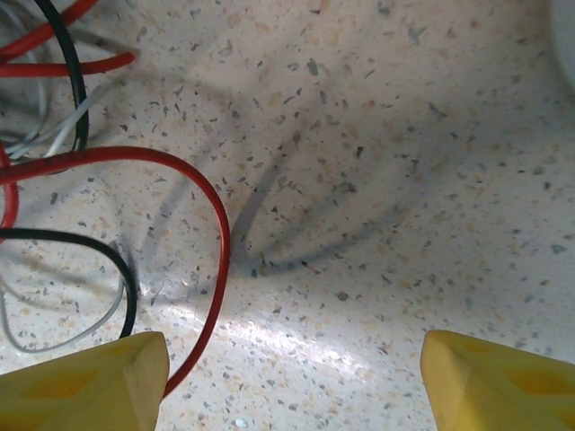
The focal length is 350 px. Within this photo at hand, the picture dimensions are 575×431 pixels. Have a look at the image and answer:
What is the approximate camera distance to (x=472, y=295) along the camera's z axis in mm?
116

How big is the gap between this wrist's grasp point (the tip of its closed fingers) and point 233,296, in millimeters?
36

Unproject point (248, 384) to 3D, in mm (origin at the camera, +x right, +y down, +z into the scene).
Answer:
(-15, 60, 127)

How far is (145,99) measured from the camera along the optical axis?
0.112 metres

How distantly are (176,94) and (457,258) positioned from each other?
0.105 meters

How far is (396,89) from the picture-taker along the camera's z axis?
0.350 feet

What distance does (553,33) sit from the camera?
0.322 feet

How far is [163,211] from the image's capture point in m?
0.118

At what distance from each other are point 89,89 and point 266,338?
102 mm

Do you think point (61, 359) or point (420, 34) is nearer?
point (61, 359)

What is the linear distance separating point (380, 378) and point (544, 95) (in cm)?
10.5

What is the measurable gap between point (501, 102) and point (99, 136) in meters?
0.127

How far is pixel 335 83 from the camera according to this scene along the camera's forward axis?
107mm

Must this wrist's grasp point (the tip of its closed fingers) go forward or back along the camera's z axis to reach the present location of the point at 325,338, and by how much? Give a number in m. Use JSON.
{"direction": "forward", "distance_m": 0.029}

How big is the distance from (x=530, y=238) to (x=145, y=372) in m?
0.119

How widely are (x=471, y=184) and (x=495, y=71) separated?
0.112 ft

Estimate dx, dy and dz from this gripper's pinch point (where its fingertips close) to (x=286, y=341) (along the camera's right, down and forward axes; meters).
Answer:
(-0.002, 0.008, 0.030)

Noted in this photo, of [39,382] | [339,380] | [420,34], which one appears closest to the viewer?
[39,382]

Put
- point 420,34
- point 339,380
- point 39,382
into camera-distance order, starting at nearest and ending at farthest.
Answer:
point 39,382 → point 420,34 → point 339,380

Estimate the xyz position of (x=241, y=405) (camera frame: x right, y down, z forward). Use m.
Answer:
(-0.018, 0.069, 0.129)

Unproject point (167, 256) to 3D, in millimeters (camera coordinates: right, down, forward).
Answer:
(-42, 13, 120)

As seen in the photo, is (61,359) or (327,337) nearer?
(61,359)

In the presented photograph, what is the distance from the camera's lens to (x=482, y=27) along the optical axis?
0.102 m

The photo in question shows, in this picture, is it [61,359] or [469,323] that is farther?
[469,323]

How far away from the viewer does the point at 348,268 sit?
11.7 cm

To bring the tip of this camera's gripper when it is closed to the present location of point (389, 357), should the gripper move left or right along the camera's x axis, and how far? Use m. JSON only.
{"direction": "right", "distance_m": 0.034}

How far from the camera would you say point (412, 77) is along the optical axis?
0.347 ft
